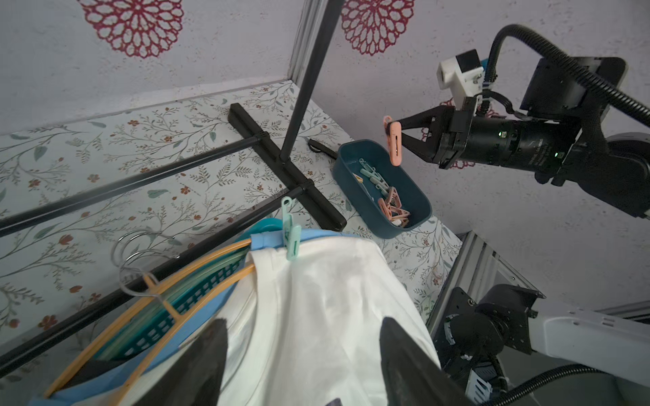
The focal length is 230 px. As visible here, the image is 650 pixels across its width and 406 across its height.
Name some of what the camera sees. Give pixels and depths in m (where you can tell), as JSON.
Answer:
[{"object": "pink clothespin", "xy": [394, 144], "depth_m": 0.329}, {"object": "dark-blue bin", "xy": [343, 172], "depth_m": 0.531}, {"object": "orange hanger", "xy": [163, 298]}, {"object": "mint clothespin", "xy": [291, 232], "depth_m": 0.254}, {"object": "teal basket", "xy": [183, 309], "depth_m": 0.229}]

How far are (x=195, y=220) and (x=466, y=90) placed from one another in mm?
452

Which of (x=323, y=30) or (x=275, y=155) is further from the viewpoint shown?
(x=275, y=155)

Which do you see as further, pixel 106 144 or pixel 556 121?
pixel 106 144

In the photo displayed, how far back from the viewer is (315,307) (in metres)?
0.244

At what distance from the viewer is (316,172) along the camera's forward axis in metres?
0.553

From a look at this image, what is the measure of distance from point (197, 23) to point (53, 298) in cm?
52.1

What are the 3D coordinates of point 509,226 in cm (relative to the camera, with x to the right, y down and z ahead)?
(51.1, 6.0, 57.7)

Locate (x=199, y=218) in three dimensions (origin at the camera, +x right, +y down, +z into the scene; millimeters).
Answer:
(-194, 29, 403)

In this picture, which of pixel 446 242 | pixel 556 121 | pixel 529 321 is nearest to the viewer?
pixel 556 121

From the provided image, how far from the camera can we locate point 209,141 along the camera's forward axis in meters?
0.508

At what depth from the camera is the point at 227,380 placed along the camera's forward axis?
194 millimetres

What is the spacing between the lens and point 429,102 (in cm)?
58.8

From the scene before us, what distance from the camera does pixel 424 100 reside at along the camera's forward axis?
594 mm

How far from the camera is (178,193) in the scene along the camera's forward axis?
41.6 cm

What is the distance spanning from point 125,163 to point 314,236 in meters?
0.380

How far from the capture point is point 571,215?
492mm

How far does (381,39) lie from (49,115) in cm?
73.8
